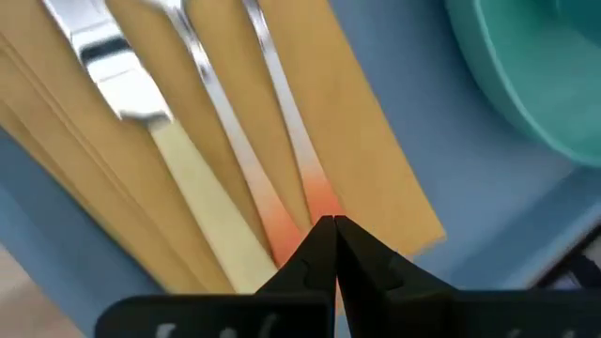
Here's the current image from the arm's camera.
Are your fingers closer to the orange handles located at [315, 198] or the yellow napkin located at [366, 123]? The orange handles.
To get my fingers lined up with the knife located at [123, 75], which way and how far do I move sideways? Left 0.074 meters.
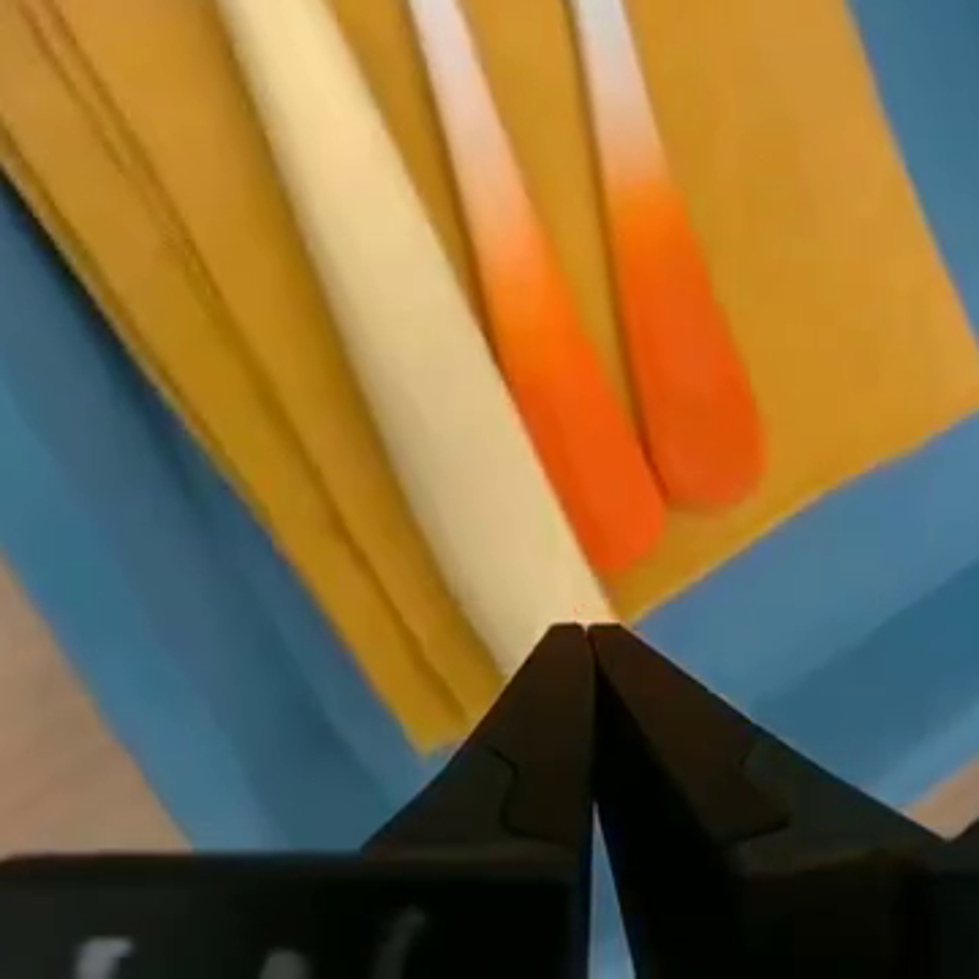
To get my fingers lined up with the cream-handled utensil located at [382, 324], which way and how far do I move sideways? Left 0.025 meters.
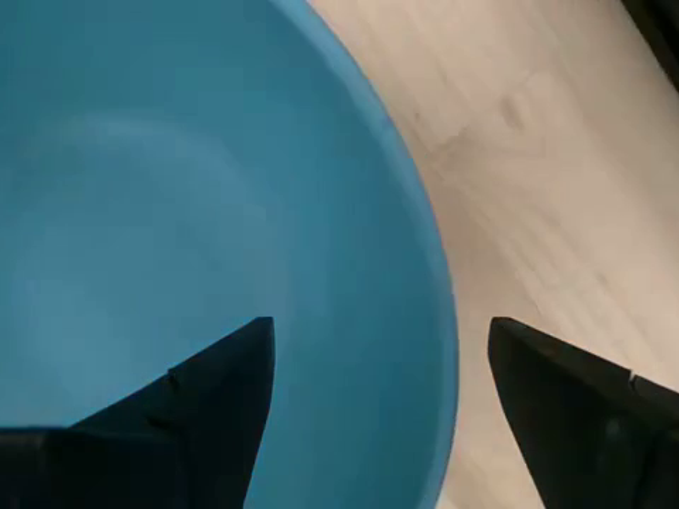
To get my fingers lined up with the bowl located at [95, 185], which way and how far do I move sideways? Left 0.081 meters.
